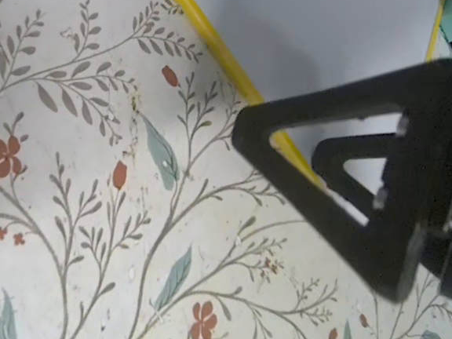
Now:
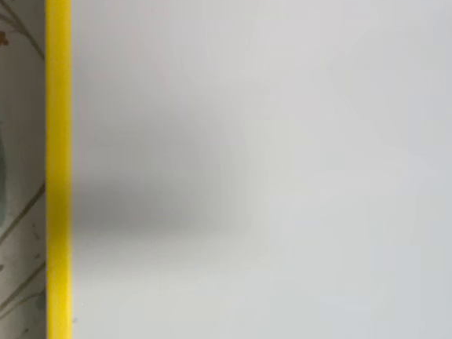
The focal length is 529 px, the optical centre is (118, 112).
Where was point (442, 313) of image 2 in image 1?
out of view
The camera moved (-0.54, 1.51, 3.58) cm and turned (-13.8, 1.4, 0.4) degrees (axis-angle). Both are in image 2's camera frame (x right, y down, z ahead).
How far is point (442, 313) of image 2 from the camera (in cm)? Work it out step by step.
In image 1: out of view, so can't triangulate
Depth ~ 13.5 cm
